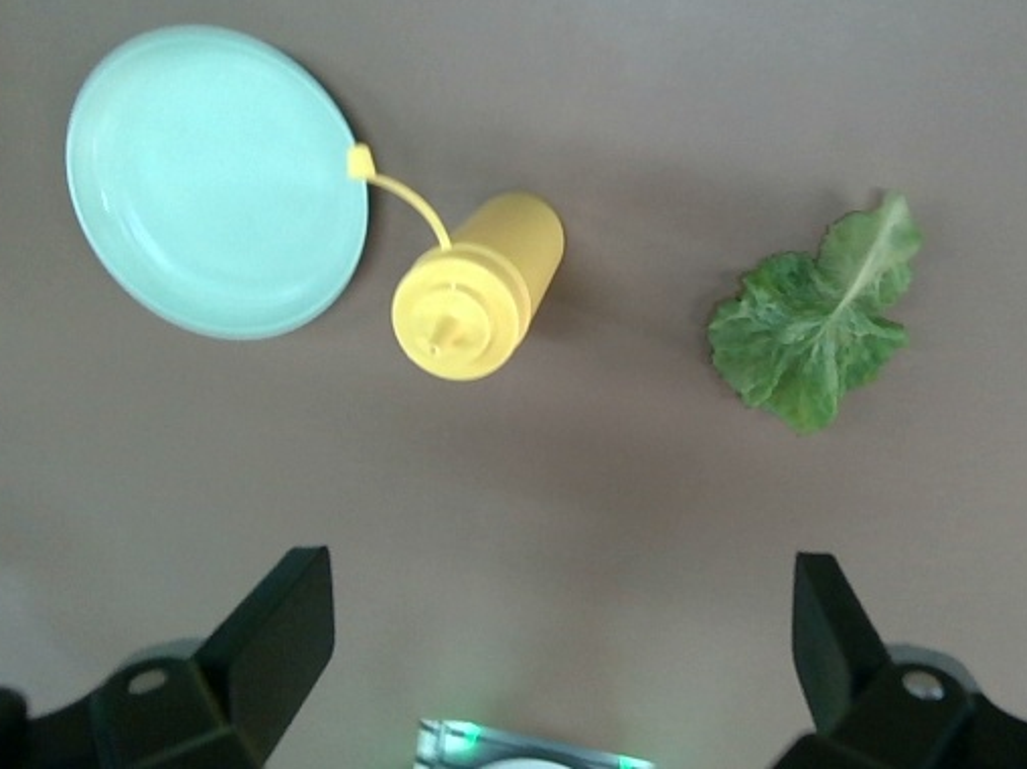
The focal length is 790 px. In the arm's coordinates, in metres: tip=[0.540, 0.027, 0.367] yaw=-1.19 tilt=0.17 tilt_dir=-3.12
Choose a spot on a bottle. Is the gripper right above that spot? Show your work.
Bottle: pixel (477, 288)
Going straight down, the gripper lands at: (633, 227)
Gap right in the picture ≈ -0.066 m
Gap up in the picture ≈ 0.005 m, ignoring height (the point only appears below the landing spot because of the viewpoint)
Picture right, in the arm's axes = (cos(yaw), sin(yaw)) = (cos(-1.19), sin(-1.19)) = (0.372, -0.928)
Picture up, in the arm's axes = (-sin(yaw), cos(yaw)) = (0.928, 0.372)
Move = gap right · picture right + gap up · picture up = -0.066 · (0.372, -0.928) + 0.005 · (0.928, 0.372) = (-0.020, 0.063) m
Target = tip + move = (0.540, 0.027) + (-0.020, 0.063) = (0.520, 0.090) m
Length of the move = √((-0.020)² + 0.063²) = 0.066 m
Lined up (within 0.02 m)? 0.066 ≥ 0.02, so no
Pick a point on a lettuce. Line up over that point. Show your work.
Lettuce: pixel (817, 316)
Going straight down, the gripper lands at: (633, 227)
Gap right in the picture ≈ 0.120 m
Gap up in the picture ≈ -0.056 m
Picture right, in the arm's axes = (cos(yaw), sin(yaw)) = (cos(-1.19), sin(-1.19)) = (0.372, -0.928)
Picture up, in the arm's axes = (-sin(yaw), cos(yaw)) = (0.928, 0.372)
Move = gap right · picture right + gap up · picture up = 0.120 · (0.372, -0.928) + (-0.056) · (0.928, 0.372) = (-0.007, -0.132) m
Target = tip + move = (0.540, 0.027) + (-0.007, -0.132) = (0.533, -0.105) m
Length of the move = √((-0.007)² + (-0.132)²) = 0.132 m
Lined up to begin with (within 0.02 m)? 0.132 ≥ 0.02, so no
